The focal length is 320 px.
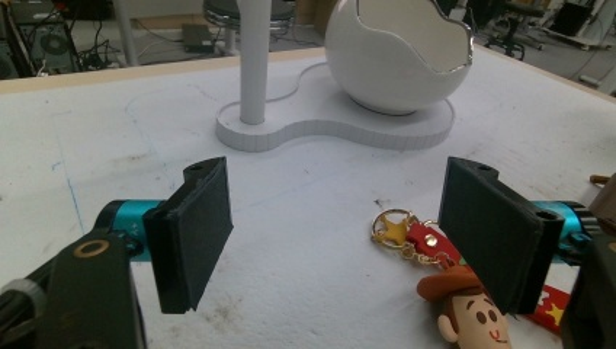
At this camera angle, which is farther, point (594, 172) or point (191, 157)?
point (594, 172)

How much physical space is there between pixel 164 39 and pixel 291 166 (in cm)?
221.7

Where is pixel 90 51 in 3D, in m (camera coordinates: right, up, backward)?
(-1.134, 0.641, -1.630)

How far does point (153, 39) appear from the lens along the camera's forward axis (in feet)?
6.648

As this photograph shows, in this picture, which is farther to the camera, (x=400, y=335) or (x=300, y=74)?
(x=300, y=74)

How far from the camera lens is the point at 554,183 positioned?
27.9cm

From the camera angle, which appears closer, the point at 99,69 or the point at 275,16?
the point at 275,16

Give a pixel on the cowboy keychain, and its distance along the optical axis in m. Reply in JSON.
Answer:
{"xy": [467, 309], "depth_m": 0.147}

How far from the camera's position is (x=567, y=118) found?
39.9cm

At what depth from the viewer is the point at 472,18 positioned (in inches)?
132.87

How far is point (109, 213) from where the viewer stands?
75 millimetres

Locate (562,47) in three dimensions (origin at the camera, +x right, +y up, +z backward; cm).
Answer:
(289.5, 144.9, -355.7)

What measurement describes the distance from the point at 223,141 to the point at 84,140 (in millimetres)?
100

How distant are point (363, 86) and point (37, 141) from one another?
25.4cm

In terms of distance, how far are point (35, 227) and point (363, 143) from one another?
0.234m

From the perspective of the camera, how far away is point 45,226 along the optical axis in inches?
6.79

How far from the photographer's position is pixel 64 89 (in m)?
0.281

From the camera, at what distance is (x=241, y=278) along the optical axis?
0.545ft
